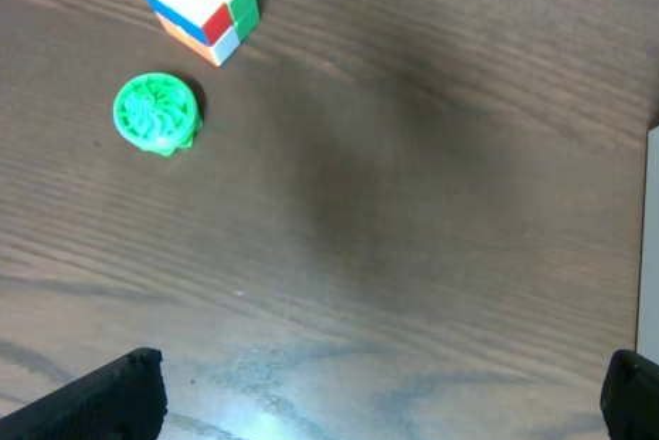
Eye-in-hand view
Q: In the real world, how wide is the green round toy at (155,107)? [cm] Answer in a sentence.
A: Side to side, the width of the green round toy at (155,107) is about 5.4 cm.
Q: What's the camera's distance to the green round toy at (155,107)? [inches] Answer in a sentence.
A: From the lens, the green round toy at (155,107) is about 11.8 in away.
